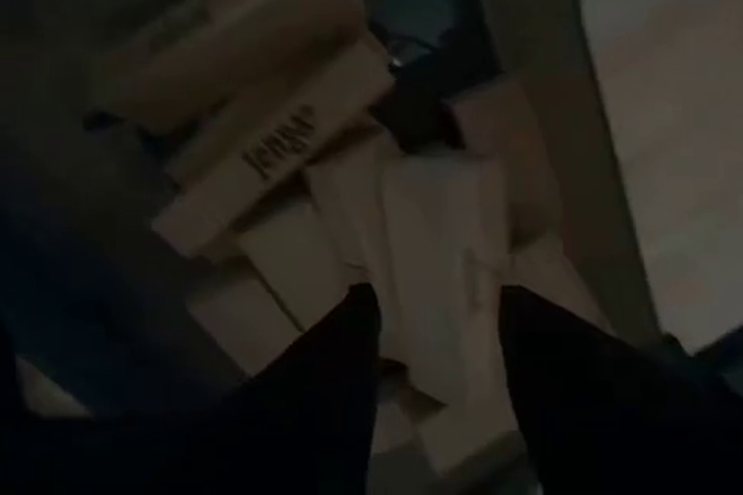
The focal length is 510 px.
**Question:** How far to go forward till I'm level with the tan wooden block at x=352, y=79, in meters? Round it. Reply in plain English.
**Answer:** Measured along the approach axis, the fingertips are short of the tan wooden block at x=352, y=79 by 0.03 meters.

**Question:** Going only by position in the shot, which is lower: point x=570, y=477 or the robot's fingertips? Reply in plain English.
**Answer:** Point x=570, y=477 is lower in the shot.

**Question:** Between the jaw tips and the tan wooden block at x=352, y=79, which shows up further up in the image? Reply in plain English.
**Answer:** The tan wooden block at x=352, y=79 is further up in the image.

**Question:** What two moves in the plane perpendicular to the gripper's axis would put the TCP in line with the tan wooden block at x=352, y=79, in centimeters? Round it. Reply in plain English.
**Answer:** In the end effector's frame, pointing the fingers straight at the tan wooden block at x=352, y=79 calls for a shift of 2 centimeters left and 4 centimeters up.

